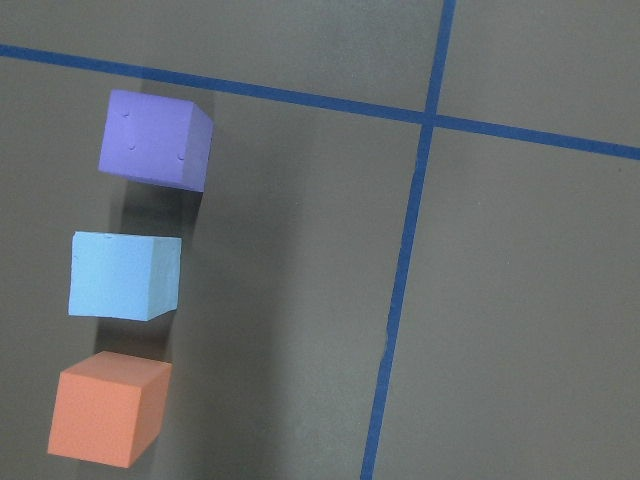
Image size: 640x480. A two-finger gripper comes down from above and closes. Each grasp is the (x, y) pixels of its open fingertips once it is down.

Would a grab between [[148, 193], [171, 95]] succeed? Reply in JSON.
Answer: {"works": true}

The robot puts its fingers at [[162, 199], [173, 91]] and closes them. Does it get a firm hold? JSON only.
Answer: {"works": true}

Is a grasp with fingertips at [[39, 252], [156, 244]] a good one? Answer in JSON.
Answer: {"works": false, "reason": "finger_hits_object"}

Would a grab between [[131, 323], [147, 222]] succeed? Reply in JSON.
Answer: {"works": true}

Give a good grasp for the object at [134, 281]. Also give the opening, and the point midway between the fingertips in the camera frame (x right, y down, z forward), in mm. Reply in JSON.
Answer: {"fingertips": [[108, 322], [156, 223]], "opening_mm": 81, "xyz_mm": [-138, 26, 339]}

